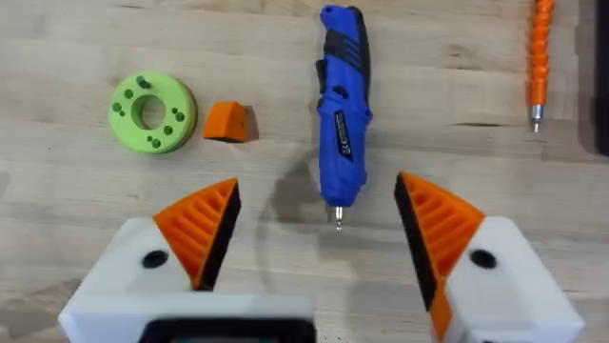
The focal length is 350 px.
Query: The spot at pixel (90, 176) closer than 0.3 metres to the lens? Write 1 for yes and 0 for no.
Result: 0
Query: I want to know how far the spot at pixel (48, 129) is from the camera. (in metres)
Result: 0.395 metres
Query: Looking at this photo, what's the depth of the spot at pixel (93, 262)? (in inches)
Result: 15.6 inches
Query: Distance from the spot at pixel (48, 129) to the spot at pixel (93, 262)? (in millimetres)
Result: 161 millimetres
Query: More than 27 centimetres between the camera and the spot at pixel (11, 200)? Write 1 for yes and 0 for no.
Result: 1
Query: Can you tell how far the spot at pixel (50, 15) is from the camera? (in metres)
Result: 0.393 metres
